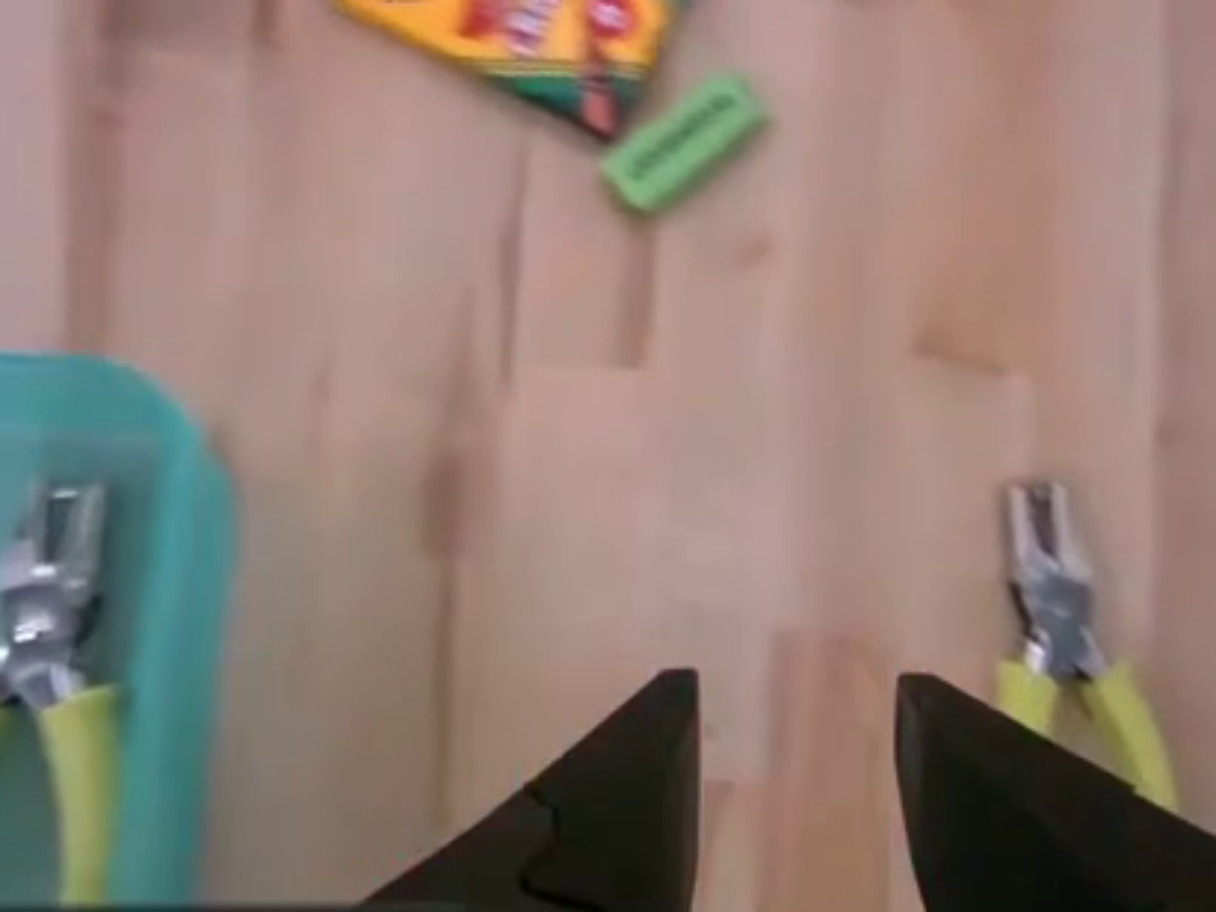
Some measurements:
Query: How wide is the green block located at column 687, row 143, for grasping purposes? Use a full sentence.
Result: The width of the green block located at column 687, row 143 is 2.3cm.
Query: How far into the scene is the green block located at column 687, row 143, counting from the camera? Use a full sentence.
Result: From where the picture was taken, the green block located at column 687, row 143 is about 30.5cm away.
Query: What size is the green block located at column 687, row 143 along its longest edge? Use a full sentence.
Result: Physically, the green block located at column 687, row 143 is about 5.7cm in length.
